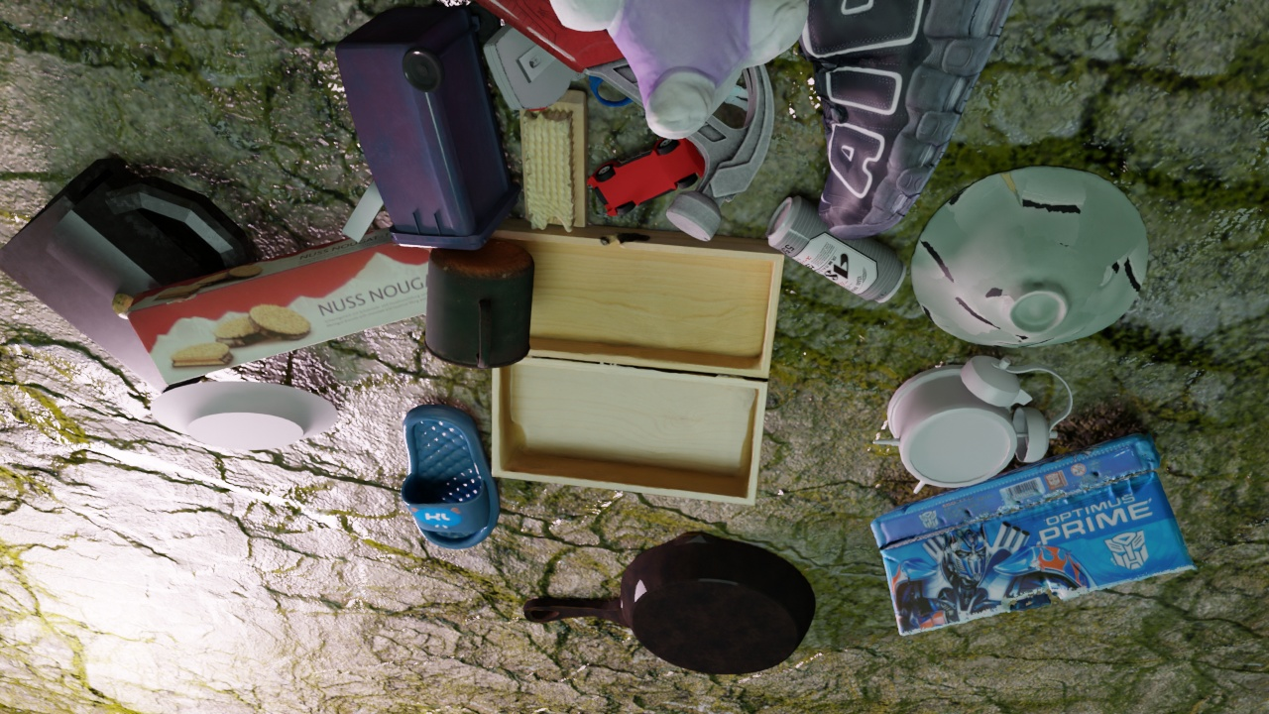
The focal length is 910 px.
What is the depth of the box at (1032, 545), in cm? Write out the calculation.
Edge pixels: (886, 576), (1169, 502)
Physical span across the view ≈ 25.6 cm
Apparent span = √((1169 - 886)² + (576 - 502)²) = 293 px
Depth = focal length × physical span / apparent span = 910 × 25.6 / 293 = 79.5 cm
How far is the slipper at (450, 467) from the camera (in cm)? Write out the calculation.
Edge pixels: (419, 406), (468, 548)
Physical span across the view ≈ 15.9 cm
Apparent span = √((468 - 419)² + (548 - 406)²) = 150 px
Depth = focal length × physical span / apparent span = 910 × 15.9 / 150 = 96.5 cm
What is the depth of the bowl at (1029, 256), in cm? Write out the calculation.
Edge pixels: (911, 259), (1149, 259)
Physical span across the view ≈ 18.0 cm
Apparent span = 1149 - 911 = 238 px
Depth = focal length × physical span / apparent span = 910 × 18.0 / 238 = 68.8 cm
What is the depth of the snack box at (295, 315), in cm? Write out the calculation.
Edge pixels: (138, 336), (428, 255)
Physical span across the view ≈ 25.0 cm
Apparent span = √((428 - 138)² + (336 - 255)²) = 301 px
Depth = focal length × physical span / apparent span = 910 × 25.0 / 301 = 75.6 cm
